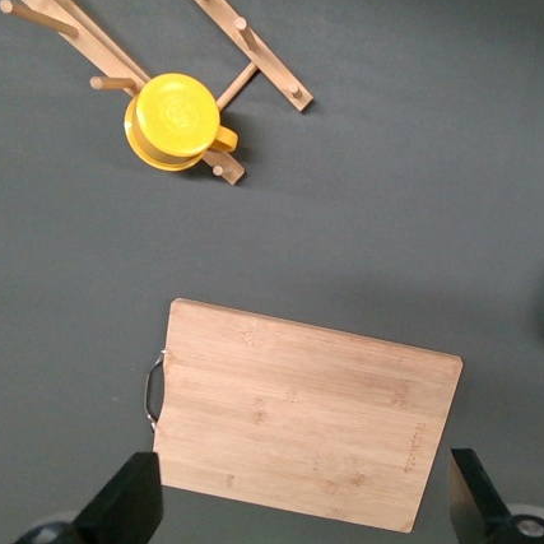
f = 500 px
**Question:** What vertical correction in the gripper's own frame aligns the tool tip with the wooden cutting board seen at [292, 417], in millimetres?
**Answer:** 115 down

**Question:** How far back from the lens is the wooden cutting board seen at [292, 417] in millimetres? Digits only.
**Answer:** 576

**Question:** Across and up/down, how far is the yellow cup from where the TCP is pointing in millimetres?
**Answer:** 124 left and 188 up

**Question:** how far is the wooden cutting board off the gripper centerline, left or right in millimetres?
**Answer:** 43 left

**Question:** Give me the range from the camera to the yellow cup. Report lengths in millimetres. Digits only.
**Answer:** 402

